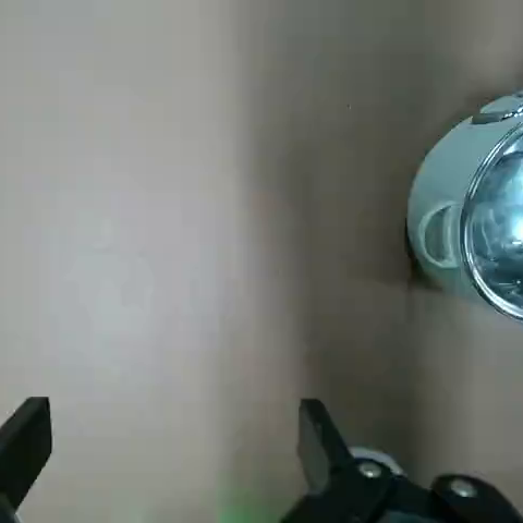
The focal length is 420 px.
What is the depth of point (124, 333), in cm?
59.8
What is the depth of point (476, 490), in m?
0.087
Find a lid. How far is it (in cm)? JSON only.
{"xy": [505, 213], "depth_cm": 53.5}
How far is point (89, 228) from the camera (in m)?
0.565
